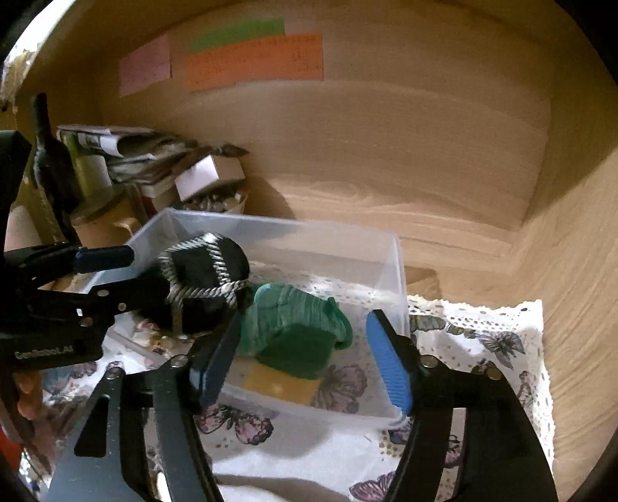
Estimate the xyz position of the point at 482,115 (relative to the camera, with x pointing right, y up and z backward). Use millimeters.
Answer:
(216, 169, -187)

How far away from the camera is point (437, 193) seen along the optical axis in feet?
0.89

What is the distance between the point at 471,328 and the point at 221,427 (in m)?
0.25

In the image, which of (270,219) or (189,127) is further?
(189,127)

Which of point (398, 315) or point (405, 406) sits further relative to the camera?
point (398, 315)

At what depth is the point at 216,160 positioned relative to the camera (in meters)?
0.27

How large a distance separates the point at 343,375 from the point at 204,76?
39.8cm

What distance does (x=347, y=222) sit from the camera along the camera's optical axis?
1.103ft

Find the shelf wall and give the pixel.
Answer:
(386, 155)

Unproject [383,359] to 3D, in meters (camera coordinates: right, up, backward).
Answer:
(0.036, -0.046, -0.095)

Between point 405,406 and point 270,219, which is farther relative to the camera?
point 270,219

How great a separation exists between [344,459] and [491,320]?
21.1cm

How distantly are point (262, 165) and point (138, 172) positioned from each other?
17.2cm

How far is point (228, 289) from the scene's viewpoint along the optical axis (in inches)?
7.65

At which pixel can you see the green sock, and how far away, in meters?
(294, 313), 0.182 meters

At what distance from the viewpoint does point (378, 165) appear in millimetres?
276

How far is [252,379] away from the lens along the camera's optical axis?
16.7 centimetres

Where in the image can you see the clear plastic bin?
[398, 270]

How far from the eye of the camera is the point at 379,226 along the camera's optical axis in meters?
0.33

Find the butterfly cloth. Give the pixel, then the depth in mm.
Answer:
(483, 340), 181 mm

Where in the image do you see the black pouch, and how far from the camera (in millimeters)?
[209,267], 199 millimeters

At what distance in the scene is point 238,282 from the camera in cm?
20.3
